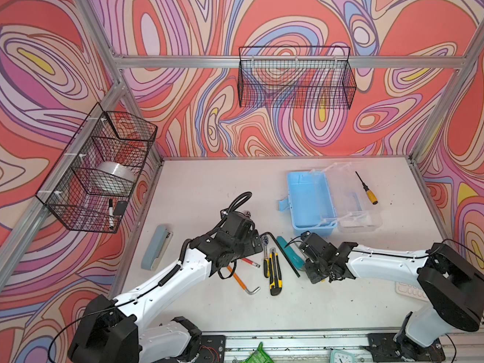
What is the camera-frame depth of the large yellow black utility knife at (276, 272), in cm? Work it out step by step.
Edge pixels: (276, 249), (276, 295)
Actual span ≈ 15.2 cm
Span in pixels = 295 - 249 = 46 px
Focal length ≈ 270 px
Depth = focal length × actual span / span in pixels = 270 × 15.2 / 46 = 89.2 cm
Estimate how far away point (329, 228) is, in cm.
94.4
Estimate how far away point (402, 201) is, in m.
1.098
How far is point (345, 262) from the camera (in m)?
0.623
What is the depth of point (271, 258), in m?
0.912
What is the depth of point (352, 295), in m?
0.852
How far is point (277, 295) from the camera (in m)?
0.846
